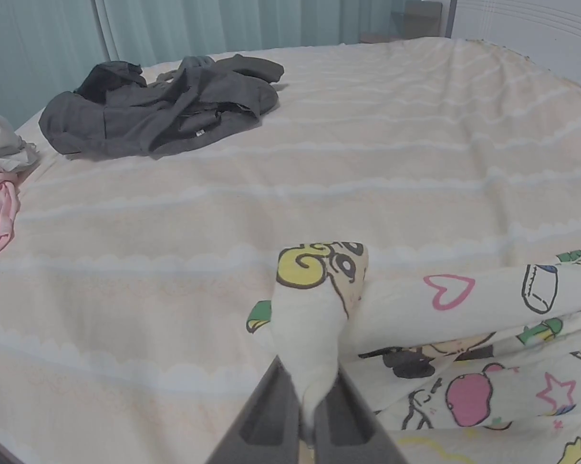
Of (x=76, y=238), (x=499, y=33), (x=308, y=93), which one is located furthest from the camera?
(x=499, y=33)

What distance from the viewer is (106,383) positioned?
11.2 cm

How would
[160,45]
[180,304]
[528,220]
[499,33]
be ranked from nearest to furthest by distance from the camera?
[180,304]
[528,220]
[499,33]
[160,45]

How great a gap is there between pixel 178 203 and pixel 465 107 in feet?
1.519

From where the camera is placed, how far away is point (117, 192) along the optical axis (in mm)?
238

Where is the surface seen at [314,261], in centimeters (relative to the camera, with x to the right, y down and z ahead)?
(0.7, 0.9, 7.7)

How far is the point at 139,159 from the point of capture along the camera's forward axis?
0.283 metres

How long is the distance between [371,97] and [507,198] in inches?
11.54

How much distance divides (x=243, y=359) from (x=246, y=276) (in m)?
0.053

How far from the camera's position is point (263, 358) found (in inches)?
4.90

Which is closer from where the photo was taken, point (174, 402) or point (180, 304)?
point (174, 402)

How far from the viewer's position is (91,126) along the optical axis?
297mm

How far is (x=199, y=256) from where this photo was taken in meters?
0.172

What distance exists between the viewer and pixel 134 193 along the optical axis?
0.233m

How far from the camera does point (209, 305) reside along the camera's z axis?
14.7 centimetres

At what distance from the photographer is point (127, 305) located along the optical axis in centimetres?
14.7

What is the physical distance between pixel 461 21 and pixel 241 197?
4.347ft

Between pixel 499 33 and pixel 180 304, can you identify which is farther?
pixel 499 33

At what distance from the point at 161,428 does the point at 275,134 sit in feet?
0.983

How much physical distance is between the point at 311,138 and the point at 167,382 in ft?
0.892

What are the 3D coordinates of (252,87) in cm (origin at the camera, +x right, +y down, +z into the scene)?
(-5.7, -20.6, 32.2)

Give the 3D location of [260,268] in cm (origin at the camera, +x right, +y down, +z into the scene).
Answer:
(-2.0, 2.4, 16.2)

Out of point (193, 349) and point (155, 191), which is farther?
point (155, 191)
